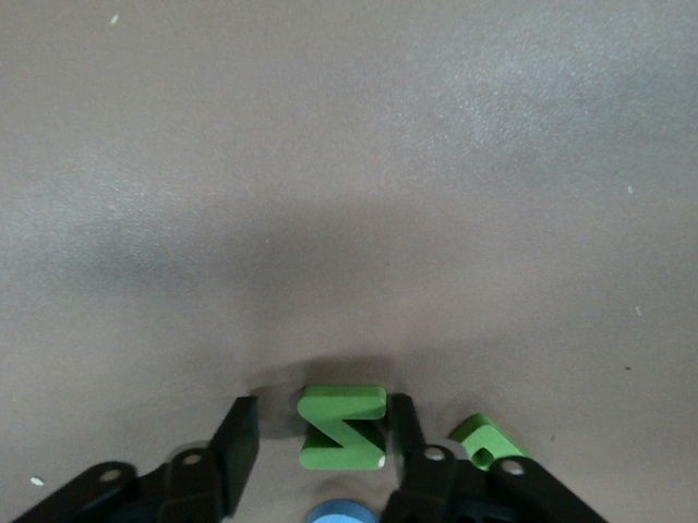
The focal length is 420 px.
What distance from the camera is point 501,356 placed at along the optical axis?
15.1 centimetres

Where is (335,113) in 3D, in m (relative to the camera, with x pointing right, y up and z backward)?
(-0.005, 0.049, -0.137)

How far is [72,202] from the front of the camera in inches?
5.78

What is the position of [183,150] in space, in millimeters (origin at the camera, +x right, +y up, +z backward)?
(-57, 38, -142)

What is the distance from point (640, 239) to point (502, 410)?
0.08 meters

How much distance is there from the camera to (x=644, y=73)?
0.13 metres

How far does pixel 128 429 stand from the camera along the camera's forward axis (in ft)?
0.54

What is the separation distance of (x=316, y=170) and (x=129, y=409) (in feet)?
0.38

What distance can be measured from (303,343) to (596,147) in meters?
0.12

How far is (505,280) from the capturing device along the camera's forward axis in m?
0.14

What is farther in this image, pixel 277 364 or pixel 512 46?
pixel 277 364

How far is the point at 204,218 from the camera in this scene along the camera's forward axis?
0.478 feet

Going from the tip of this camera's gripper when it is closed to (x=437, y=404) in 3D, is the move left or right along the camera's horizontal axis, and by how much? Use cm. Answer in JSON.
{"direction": "right", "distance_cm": 4.3}

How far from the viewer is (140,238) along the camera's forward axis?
14.8 cm

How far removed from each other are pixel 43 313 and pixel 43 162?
0.180 feet

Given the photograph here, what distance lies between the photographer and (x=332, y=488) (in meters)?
0.16

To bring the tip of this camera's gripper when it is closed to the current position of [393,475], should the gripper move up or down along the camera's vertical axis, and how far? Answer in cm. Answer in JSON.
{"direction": "down", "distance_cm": 2.2}

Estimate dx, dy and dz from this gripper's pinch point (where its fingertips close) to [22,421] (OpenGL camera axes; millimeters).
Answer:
(-118, -2, 0)

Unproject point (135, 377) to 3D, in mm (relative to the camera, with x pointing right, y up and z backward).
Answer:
(-82, -43, -158)

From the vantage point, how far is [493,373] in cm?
15.2

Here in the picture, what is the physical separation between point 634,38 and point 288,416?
0.17 m

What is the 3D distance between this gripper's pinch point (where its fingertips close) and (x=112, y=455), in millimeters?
85

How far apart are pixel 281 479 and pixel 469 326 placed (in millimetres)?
95

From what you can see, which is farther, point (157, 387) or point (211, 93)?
point (157, 387)
